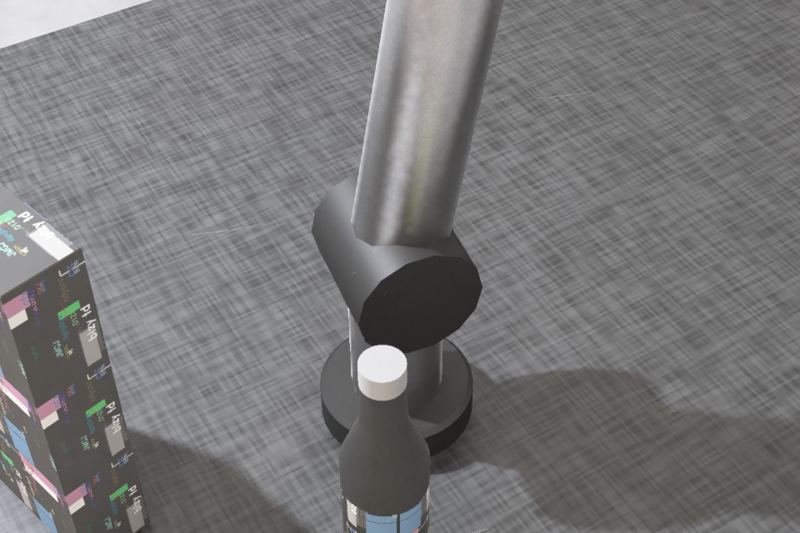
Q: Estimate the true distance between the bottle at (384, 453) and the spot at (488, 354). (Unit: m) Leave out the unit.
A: 0.296
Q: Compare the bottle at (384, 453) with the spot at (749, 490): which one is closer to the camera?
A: bottle at (384, 453)
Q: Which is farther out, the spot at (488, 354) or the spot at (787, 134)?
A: spot at (787, 134)
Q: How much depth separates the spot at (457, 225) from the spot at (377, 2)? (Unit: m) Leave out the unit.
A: 0.262
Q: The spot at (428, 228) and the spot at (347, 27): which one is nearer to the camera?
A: spot at (428, 228)
